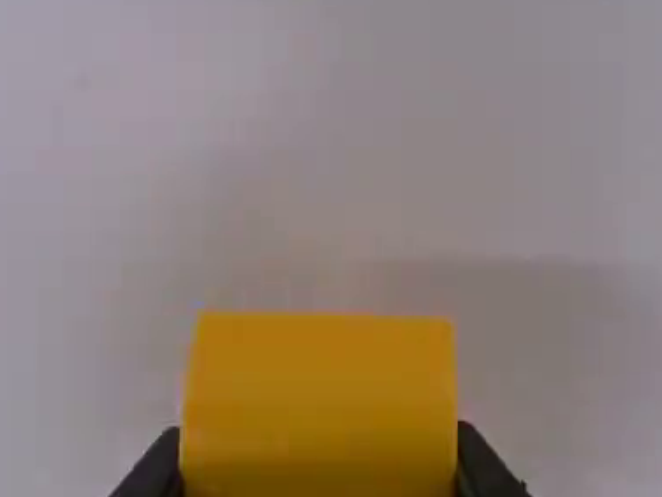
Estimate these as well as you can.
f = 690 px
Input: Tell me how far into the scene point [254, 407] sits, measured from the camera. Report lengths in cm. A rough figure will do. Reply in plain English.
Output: The distance between the lens and point [254, 407] is 8 cm.
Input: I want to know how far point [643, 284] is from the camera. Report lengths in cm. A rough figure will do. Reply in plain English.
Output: As far as I can tell, point [643, 284] is 11 cm from the camera.
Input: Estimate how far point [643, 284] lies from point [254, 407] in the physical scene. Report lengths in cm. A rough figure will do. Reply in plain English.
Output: A straight line from point [254, 407] to point [643, 284] would be 7 cm long.
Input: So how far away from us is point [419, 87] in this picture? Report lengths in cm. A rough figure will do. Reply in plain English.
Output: Looking through the camera, point [419, 87] is about 10 cm away.
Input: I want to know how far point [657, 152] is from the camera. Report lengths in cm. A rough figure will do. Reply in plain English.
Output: The picture puts point [657, 152] at a depth of 10 cm.
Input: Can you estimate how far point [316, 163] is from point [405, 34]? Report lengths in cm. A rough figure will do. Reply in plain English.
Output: From point [405, 34] to point [316, 163] it is 2 cm.
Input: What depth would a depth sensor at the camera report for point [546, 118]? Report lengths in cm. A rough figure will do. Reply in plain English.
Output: In this image, the depth of point [546, 118] is roughly 10 cm.
